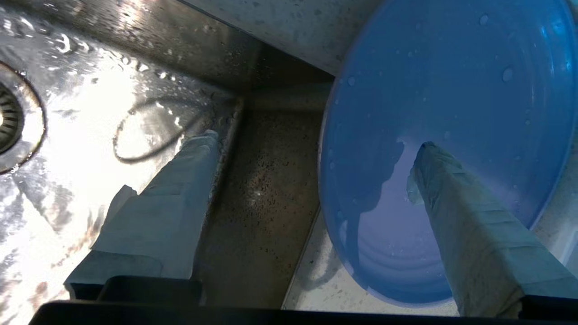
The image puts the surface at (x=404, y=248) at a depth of 17.5 cm.
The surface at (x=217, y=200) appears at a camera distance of 37.6 cm.
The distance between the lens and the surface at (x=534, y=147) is 18.9 cm.
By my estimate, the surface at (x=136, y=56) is 31.0 cm from the camera.
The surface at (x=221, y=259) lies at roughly 32.3 cm from the camera.
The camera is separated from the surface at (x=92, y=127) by 31.0 cm.
